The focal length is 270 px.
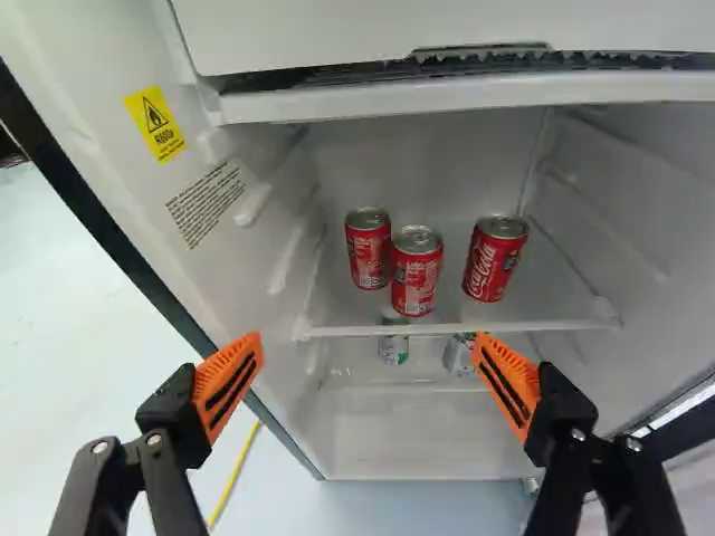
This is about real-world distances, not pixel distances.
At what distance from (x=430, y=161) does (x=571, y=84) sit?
0.973ft

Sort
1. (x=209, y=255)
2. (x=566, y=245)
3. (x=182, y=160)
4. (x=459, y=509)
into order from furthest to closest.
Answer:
(x=459, y=509) → (x=566, y=245) → (x=209, y=255) → (x=182, y=160)

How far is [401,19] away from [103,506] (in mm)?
244

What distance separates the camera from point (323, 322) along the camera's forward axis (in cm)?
42.4

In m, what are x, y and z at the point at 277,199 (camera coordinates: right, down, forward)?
(-0.102, -0.090, 0.299)

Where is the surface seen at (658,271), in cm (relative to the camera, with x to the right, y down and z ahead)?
(29.1, -0.8, 26.0)

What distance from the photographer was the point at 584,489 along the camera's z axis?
0.09 meters

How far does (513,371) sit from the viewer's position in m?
0.13

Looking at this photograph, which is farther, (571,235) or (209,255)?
(571,235)

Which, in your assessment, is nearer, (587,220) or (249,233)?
(249,233)

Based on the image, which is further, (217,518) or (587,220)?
(217,518)

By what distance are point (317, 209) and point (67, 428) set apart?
843 mm

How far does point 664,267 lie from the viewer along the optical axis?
0.838ft

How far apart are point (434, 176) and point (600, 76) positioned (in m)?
0.31

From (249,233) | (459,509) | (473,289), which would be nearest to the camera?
(249,233)

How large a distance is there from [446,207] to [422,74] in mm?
346

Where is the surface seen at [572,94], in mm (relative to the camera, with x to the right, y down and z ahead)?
(132, -120, 169)

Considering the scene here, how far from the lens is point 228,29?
141mm

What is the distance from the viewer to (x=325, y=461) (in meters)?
0.49

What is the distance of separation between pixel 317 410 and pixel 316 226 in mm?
312

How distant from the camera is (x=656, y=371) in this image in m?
0.27

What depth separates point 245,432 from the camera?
23.72 inches

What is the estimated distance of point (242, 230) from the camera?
0.23m
